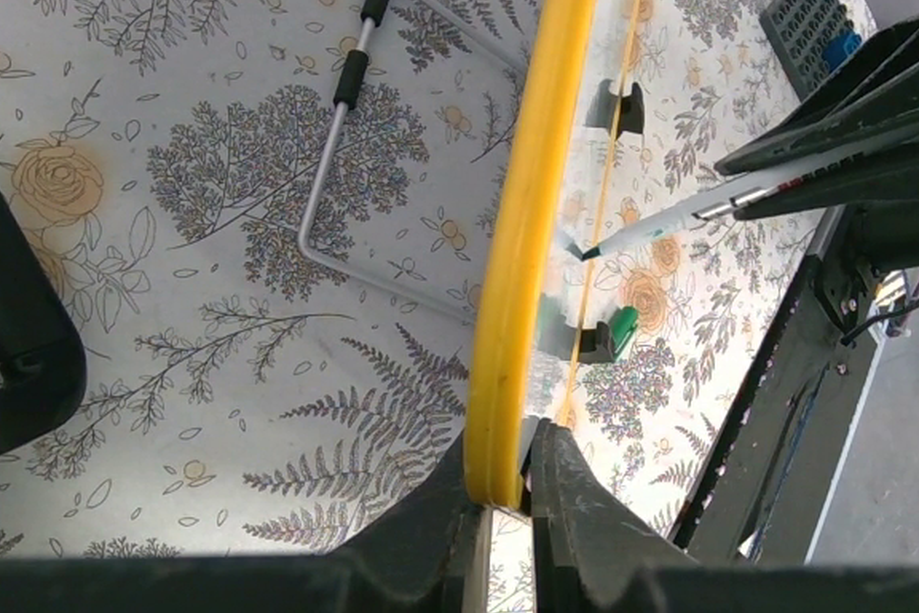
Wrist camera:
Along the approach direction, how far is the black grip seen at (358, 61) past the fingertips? 22.7 cm ahead.
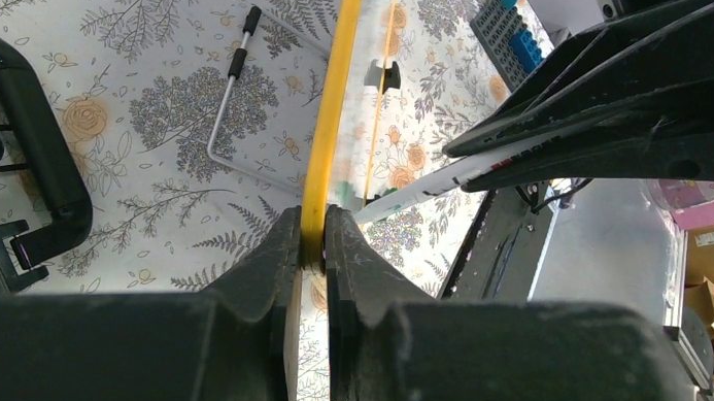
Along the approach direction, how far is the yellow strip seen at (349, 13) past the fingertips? 4.5 cm ahead.
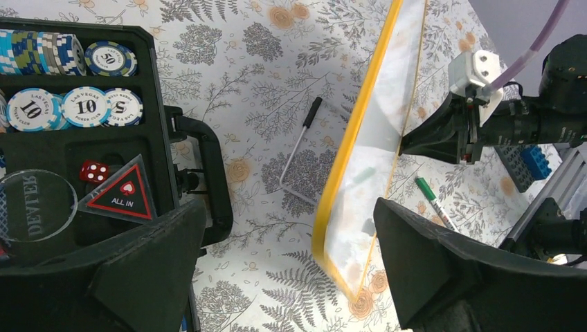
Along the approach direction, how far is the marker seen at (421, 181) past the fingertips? 21.3 cm ahead.
